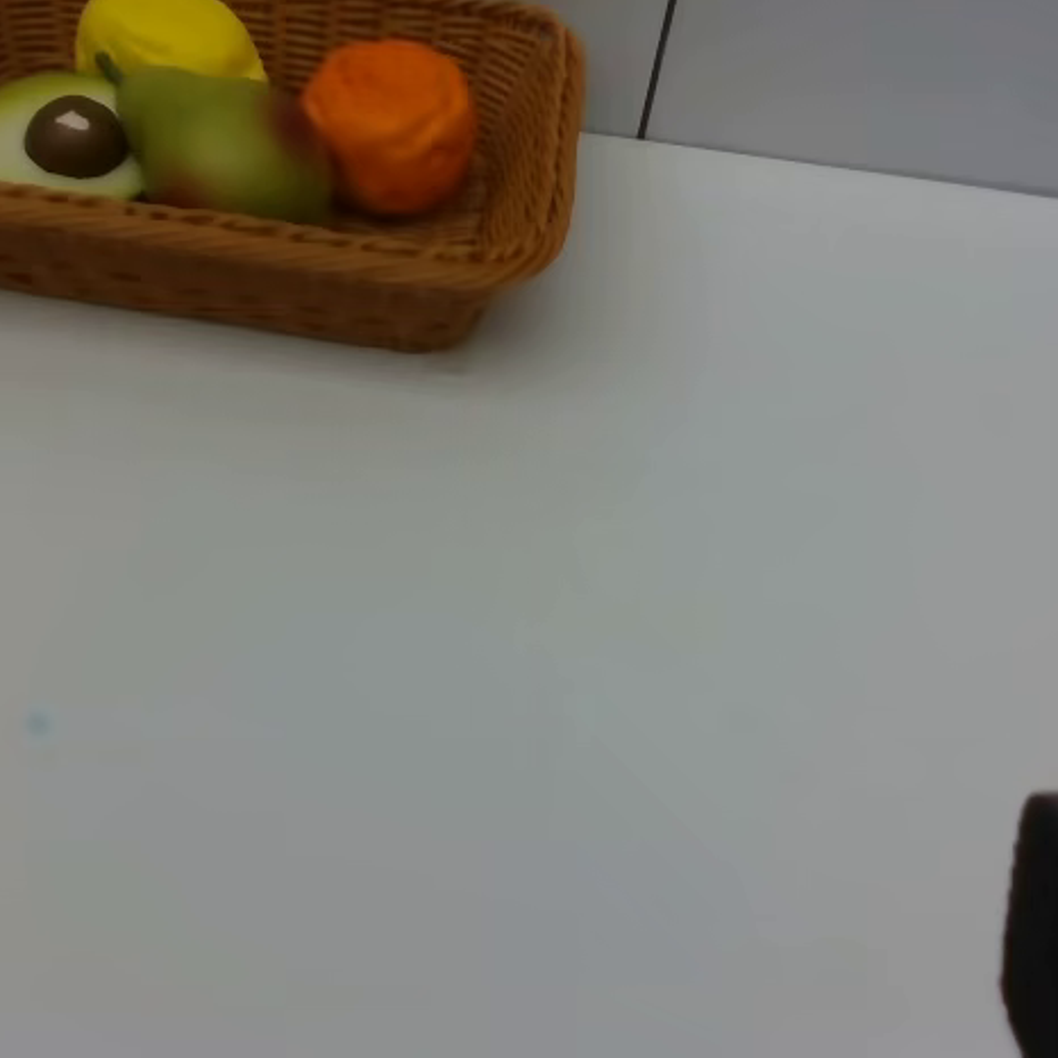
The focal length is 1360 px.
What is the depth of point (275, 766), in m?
0.42
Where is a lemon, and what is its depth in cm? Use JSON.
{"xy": [171, 23], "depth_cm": 56.1}
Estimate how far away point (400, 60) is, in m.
0.56
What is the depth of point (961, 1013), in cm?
38.6
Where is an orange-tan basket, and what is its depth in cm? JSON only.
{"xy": [162, 266], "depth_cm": 51.4}
